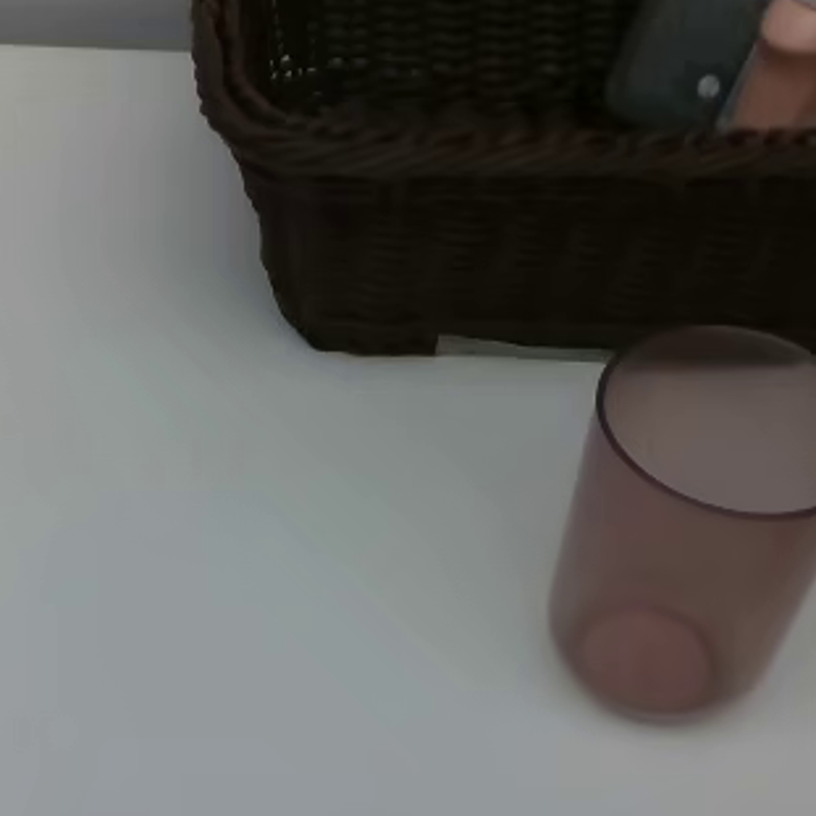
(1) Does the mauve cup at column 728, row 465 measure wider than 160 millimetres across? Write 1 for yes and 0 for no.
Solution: 0
